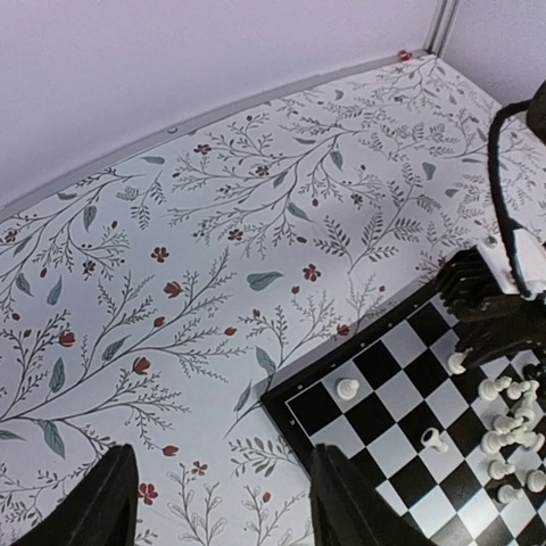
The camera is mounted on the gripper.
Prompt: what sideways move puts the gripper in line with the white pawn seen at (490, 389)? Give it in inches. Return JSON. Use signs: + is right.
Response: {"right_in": 8.8}

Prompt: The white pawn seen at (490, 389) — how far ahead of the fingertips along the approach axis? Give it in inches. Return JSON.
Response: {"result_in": 5.1}

